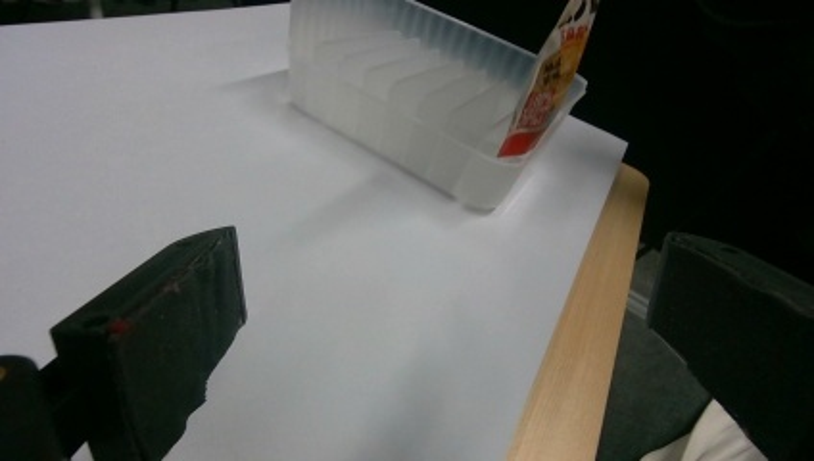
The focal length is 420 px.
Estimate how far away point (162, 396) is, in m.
0.065
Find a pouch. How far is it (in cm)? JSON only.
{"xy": [548, 91], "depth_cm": 29.6}
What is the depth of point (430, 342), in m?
0.226
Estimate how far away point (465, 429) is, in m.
0.195
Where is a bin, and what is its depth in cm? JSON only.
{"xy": [404, 87], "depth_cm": 31.8}
